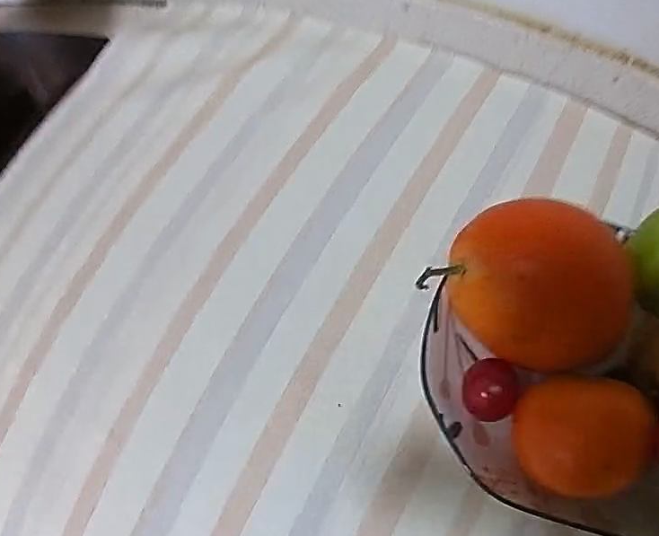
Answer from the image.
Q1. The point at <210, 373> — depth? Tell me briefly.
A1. Close to 28.0 cm.

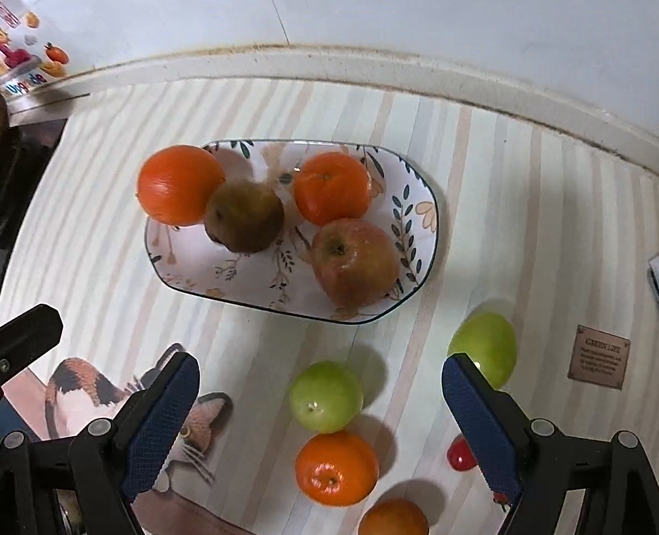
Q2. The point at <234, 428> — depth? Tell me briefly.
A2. Close to 27.0 cm.

